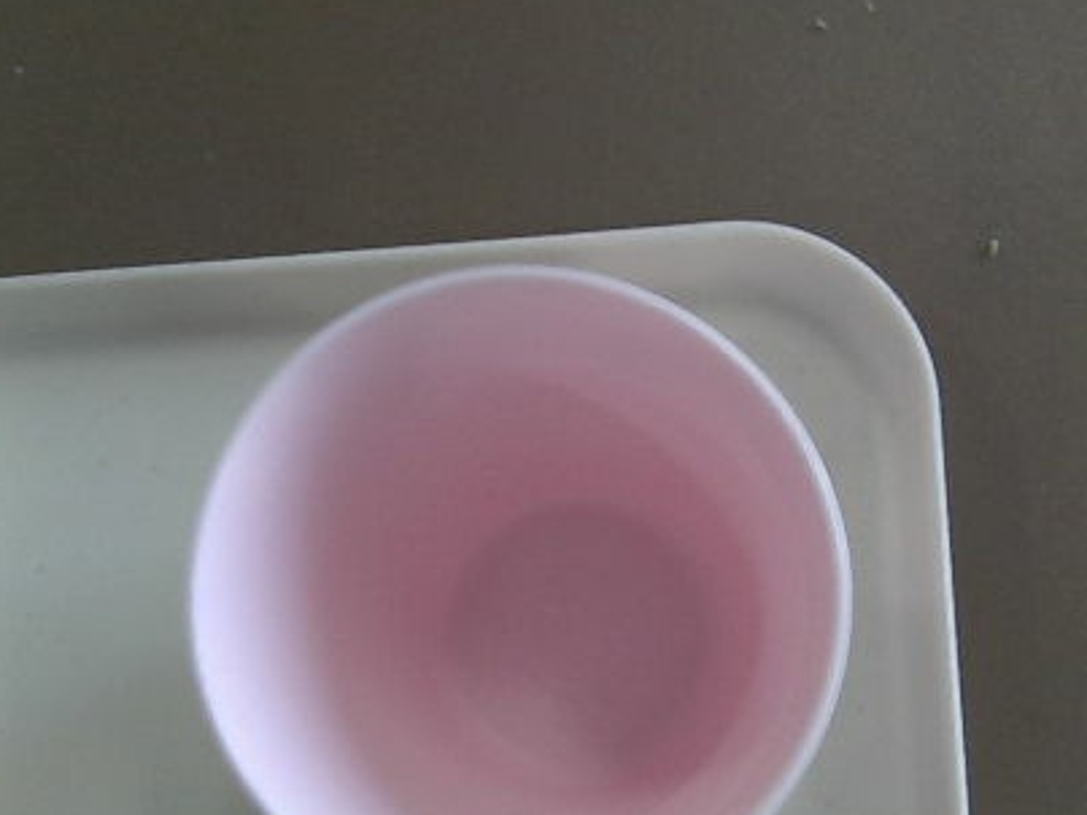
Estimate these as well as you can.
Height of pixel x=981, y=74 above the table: 0.0 centimetres
